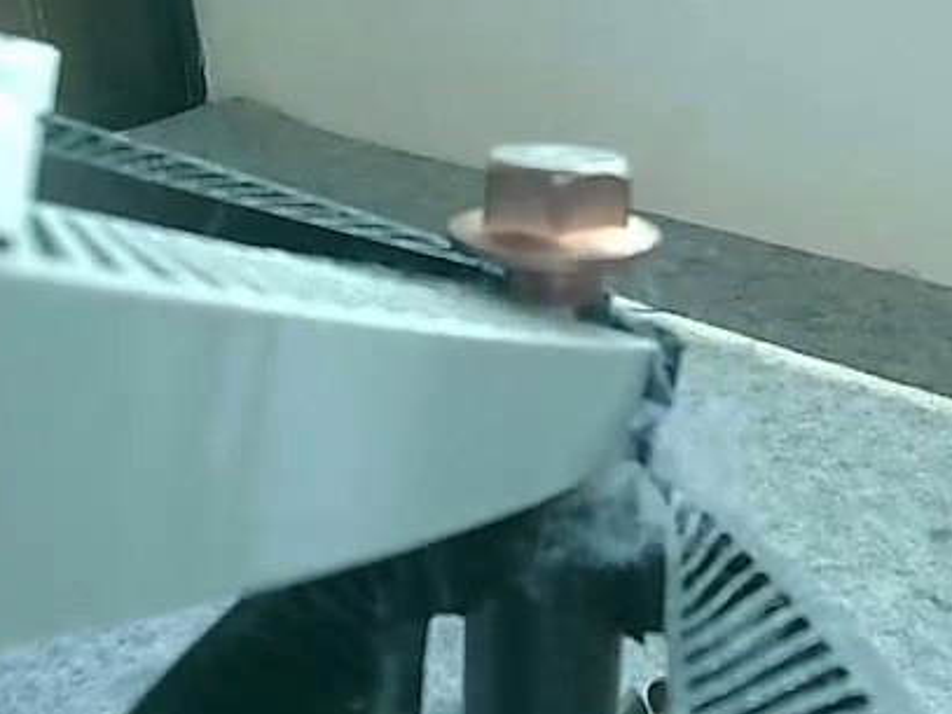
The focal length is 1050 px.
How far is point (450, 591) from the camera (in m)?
0.110
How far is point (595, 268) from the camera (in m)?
0.101
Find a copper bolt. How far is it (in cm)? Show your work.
Location: (555, 221)
Edges: (489, 156), (620, 266)
Apparent size = sqrt((620 - 489)^2 + (266 - 156)^2) = 171 px
Real size ≈ 1.6 cm
Distance = focal length * real size / apparent size = 1050 * 1.6 / 171 = 9.8 cm
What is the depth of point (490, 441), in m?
0.084
